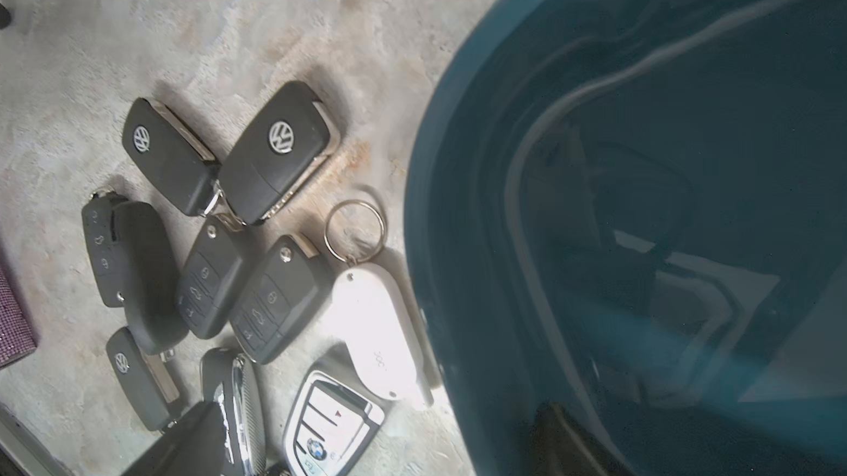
<question>Is moving left what the car key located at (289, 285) must do to come in line with the stationary gripper? Answer yes or no.</question>
<answer>no</answer>
<question>Looking at the picture, are the fingertips to the right or to the left of the black fob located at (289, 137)?</question>
<answer>right</answer>
<question>How must the black fob located at (289, 137) translate in the camera frame (left/right, up/down, forward/back) to arrive where the white key tag located at (380, 336) is? (Unit: mm)</question>
<answer>right 38 / down 78 / forward 4</answer>
<question>In the image, is the car key up or down from the black fob?</question>
<answer>down</answer>
